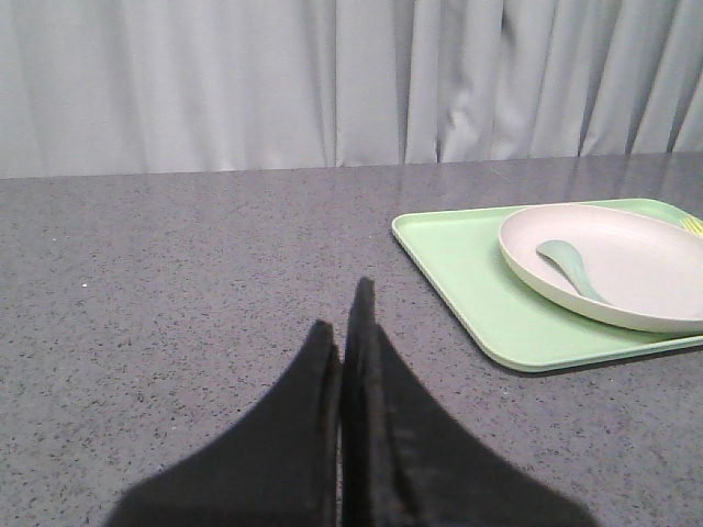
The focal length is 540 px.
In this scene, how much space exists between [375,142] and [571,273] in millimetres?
383

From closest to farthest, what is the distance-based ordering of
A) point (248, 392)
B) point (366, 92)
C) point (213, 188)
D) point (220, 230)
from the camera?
point (248, 392) → point (220, 230) → point (213, 188) → point (366, 92)

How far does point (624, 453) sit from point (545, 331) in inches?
4.89

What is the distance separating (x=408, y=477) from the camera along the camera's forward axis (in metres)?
0.064

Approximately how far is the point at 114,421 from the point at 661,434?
35.4cm

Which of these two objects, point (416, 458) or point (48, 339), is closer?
point (416, 458)

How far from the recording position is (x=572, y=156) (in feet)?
2.968

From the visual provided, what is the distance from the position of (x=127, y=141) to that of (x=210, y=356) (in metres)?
0.420

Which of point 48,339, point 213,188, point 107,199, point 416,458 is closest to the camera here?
point 416,458

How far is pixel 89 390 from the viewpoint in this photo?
0.365m

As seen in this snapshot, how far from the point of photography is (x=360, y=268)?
1.746ft

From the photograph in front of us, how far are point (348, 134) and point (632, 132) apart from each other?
50.3 cm

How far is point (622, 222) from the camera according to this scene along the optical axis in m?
0.610

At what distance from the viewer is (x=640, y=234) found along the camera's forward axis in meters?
0.597

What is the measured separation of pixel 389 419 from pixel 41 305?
1.487ft

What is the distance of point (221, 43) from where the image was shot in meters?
0.688

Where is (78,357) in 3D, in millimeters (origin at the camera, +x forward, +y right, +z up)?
(394, -199, -86)

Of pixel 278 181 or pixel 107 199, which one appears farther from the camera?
pixel 278 181

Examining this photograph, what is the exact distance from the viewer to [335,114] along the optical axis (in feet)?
2.543

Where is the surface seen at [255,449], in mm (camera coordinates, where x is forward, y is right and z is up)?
(69, -12, -27)

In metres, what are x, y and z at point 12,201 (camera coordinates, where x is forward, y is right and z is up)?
(0.625, -0.391, 0.043)

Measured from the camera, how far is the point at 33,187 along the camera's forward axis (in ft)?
2.192

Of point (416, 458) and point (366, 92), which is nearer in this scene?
point (416, 458)
